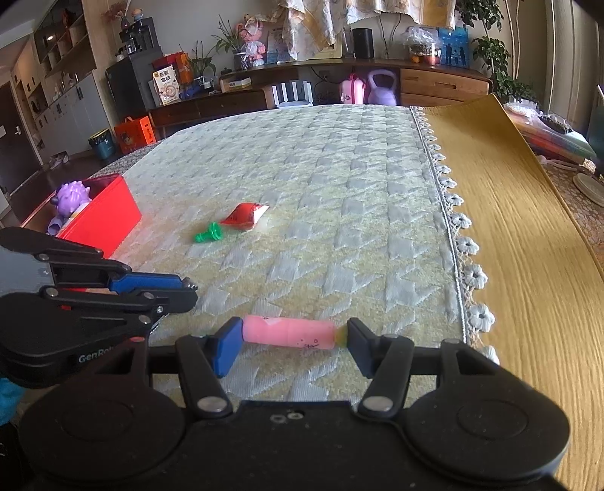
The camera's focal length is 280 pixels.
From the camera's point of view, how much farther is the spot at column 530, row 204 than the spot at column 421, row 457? 18.8 centimeters, approximately.
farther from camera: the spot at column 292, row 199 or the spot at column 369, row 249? My answer is the spot at column 292, row 199.
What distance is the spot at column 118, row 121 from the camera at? Somewhere near 217.8 centimeters.
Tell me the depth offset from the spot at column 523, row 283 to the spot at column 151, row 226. The spot at column 151, row 226 is farther by 12.1 centimeters.
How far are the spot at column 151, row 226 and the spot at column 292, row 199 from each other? approx 16.0 centimeters
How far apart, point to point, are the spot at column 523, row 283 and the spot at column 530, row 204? Around 13.2 centimeters, point to point.
